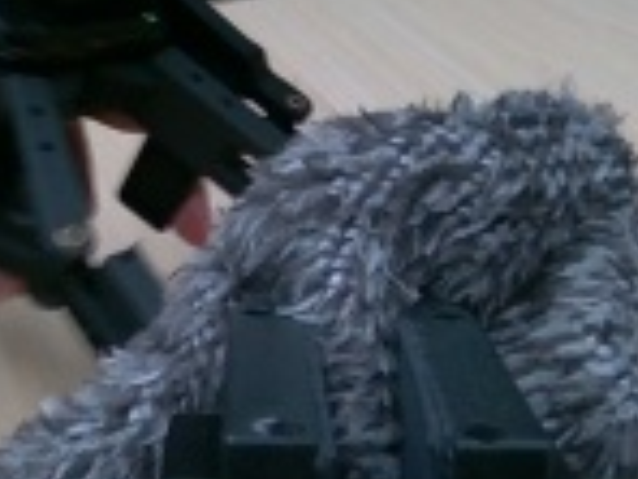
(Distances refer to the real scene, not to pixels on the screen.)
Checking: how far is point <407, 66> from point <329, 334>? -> roughly 45.4 centimetres
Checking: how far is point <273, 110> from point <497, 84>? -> roughly 29.8 centimetres
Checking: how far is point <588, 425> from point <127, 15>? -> roughly 17.2 centimetres
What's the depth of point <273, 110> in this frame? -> roughly 24.4 centimetres
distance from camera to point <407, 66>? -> roughly 53.2 centimetres
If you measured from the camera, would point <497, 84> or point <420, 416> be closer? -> point <420, 416>
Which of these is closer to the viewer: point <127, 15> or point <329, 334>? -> point <329, 334>
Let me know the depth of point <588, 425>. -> roughly 9.5 centimetres
